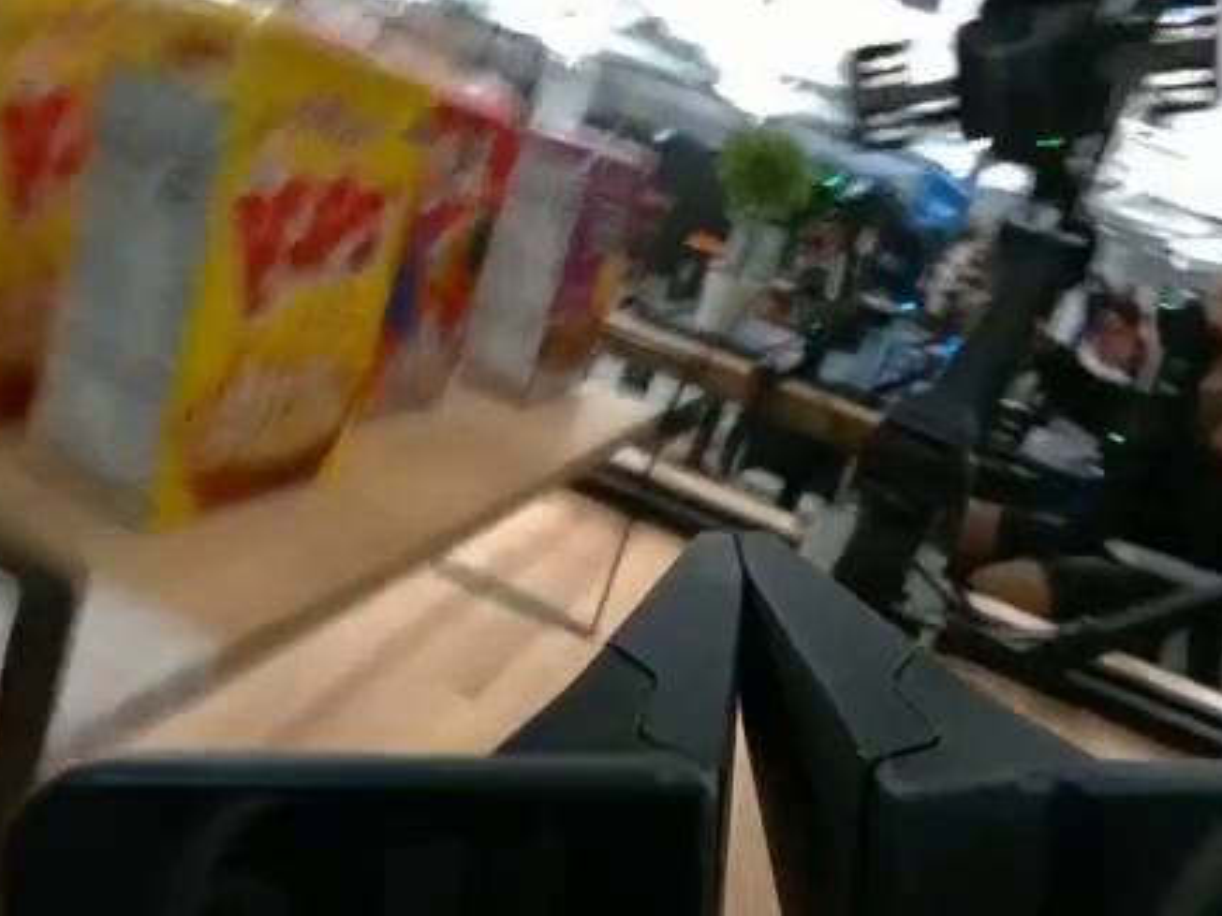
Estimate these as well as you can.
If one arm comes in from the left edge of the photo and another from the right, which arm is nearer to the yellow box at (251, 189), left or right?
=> Left
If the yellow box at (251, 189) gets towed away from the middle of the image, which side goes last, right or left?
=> Right
